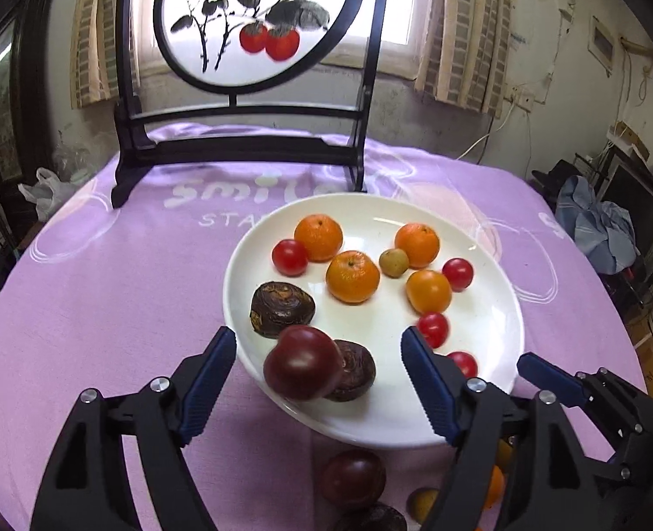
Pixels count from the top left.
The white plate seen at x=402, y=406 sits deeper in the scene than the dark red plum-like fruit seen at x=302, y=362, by 38 millimetres.
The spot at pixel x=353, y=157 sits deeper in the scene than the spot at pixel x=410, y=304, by 107 millimetres.
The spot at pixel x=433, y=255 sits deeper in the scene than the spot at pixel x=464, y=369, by 88 millimetres.
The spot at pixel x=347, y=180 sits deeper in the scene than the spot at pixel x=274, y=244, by 116 millimetres.
